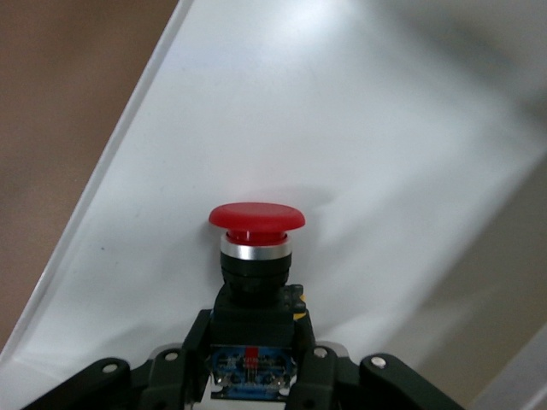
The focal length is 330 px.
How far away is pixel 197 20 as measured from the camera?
13.9cm

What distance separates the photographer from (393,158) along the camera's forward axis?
0.494 feet

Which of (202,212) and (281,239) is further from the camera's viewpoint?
(202,212)

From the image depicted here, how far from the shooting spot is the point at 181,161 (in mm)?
153

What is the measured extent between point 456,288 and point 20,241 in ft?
0.730

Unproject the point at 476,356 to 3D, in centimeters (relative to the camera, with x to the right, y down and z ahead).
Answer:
(10.6, 7.9, 17.3)

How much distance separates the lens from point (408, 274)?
16.3 cm

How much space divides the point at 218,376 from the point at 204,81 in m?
0.124

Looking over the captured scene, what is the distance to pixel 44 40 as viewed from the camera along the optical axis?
0.149 meters

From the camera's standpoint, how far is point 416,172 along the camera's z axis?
0.152 meters

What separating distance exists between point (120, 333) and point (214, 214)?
95 millimetres

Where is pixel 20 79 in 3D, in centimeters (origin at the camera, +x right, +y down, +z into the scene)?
(-11.9, -6.0, 15.3)

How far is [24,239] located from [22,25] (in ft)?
0.334

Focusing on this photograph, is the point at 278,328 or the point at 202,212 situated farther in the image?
the point at 202,212

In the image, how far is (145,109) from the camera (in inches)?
5.86

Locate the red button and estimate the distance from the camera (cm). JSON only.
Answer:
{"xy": [256, 217], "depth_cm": 13.2}

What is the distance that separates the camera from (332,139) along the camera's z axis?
0.490ft
